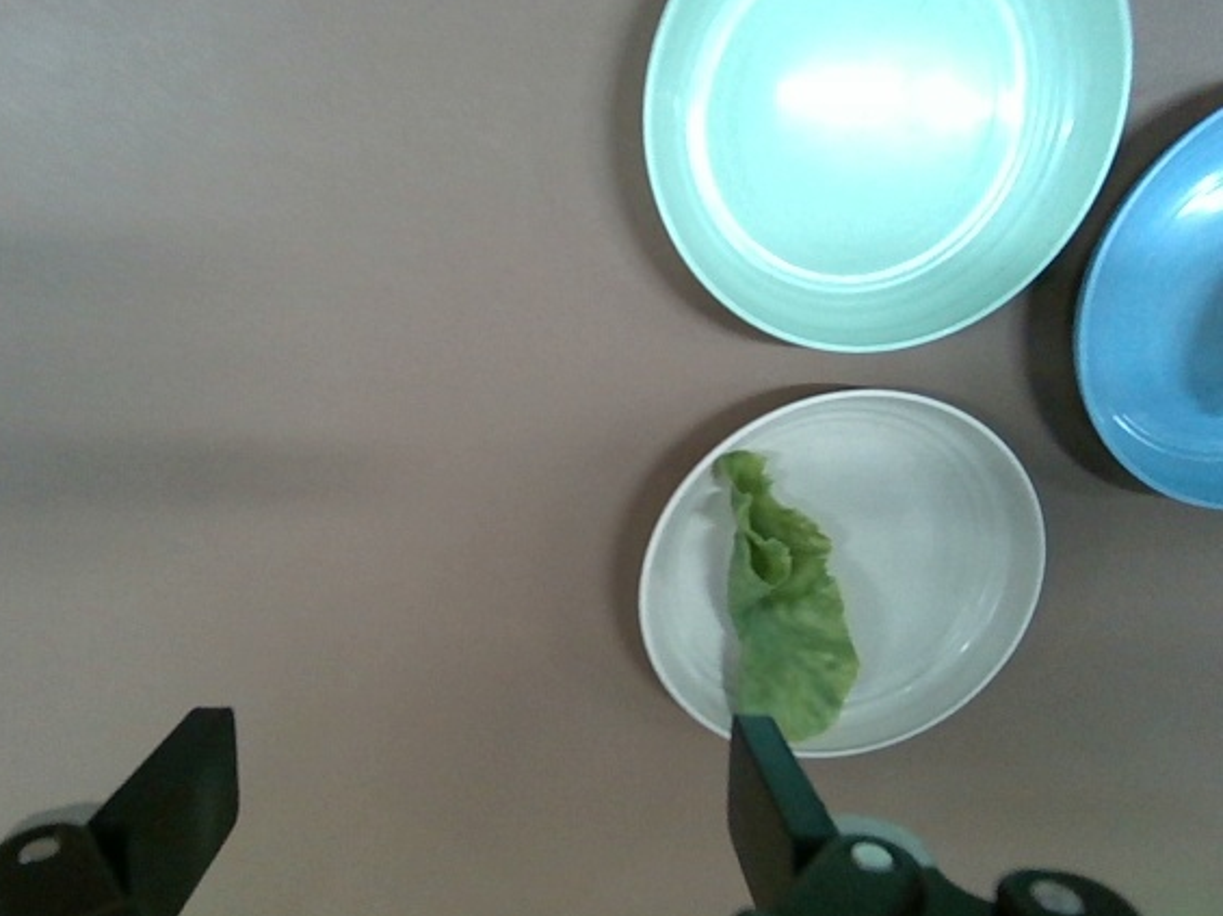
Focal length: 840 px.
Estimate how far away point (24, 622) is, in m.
0.42
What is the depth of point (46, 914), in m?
0.09
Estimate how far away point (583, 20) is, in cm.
34.8
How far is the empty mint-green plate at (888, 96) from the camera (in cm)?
34.6
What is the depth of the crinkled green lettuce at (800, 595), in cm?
39.8
